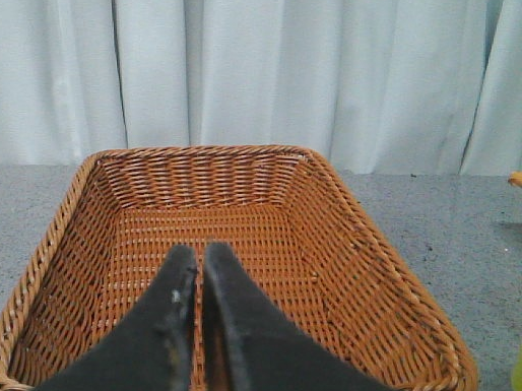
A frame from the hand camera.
Q: how far are the fingertips from the brown wicker basket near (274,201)?
1) 205 millimeters 2) 831 millimeters 3) 413 millimeters 4) 102 millimeters
3
